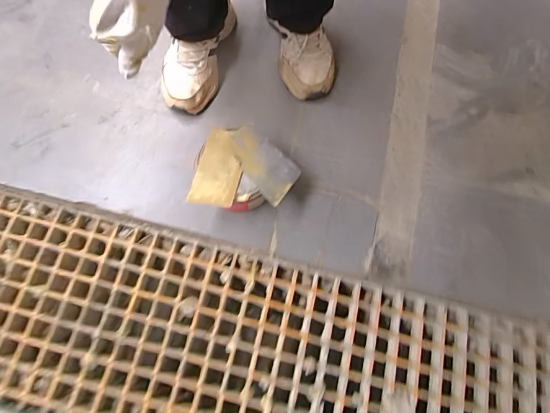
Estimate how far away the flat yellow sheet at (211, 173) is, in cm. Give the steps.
Edge pixels: (227, 130), (206, 205)
True span ≈ 13.3 cm
Apparent span = √((227 - 206)² + (205 - 130)²) = 78 px
Focal length ≈ 390 px
Distance = focal length × true span / apparent span = 390 × 13.3 / 78 = 66.5 cm
